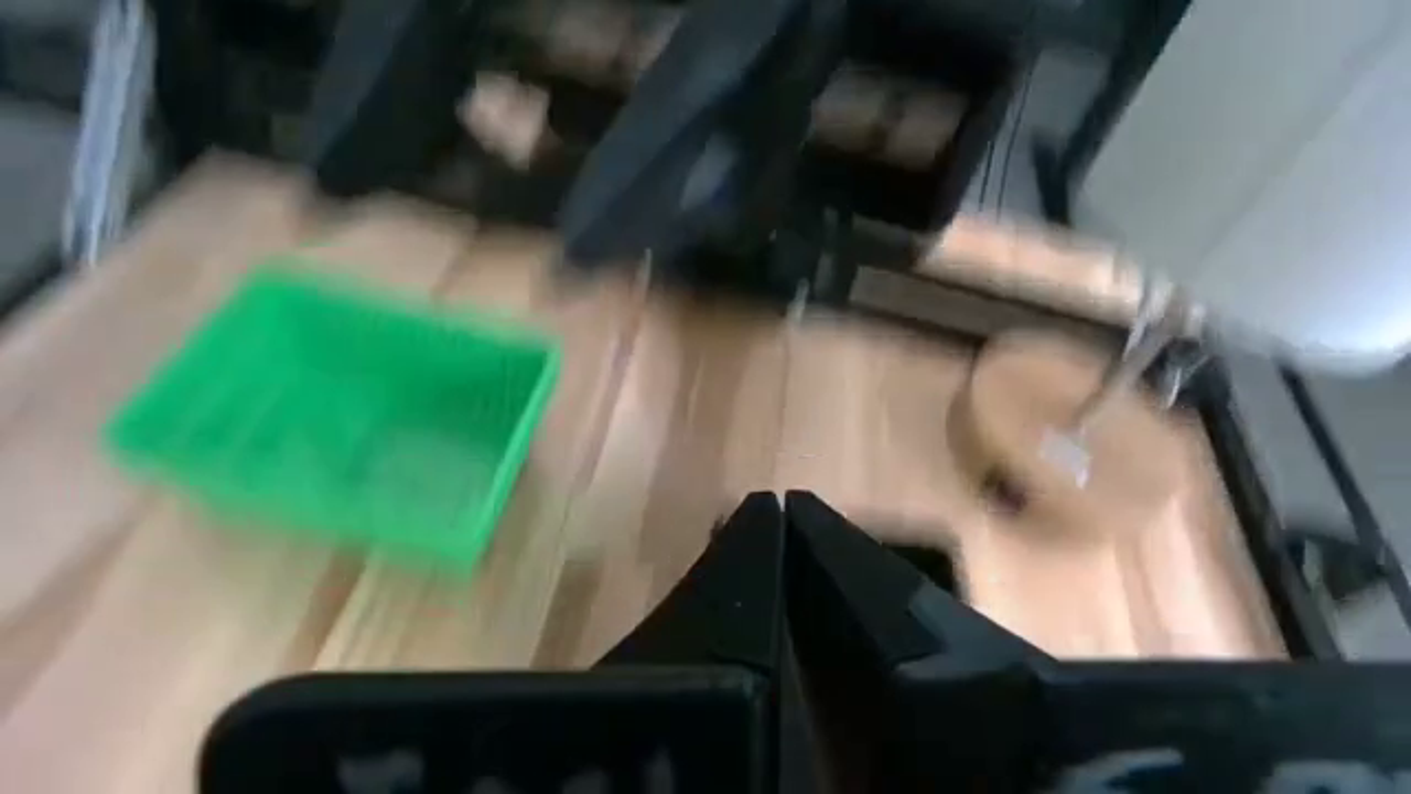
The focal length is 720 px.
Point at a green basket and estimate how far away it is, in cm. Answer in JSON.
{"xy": [340, 411], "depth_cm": 37.4}
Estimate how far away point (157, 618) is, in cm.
30.1
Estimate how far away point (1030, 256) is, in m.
0.60
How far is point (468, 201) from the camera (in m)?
0.49
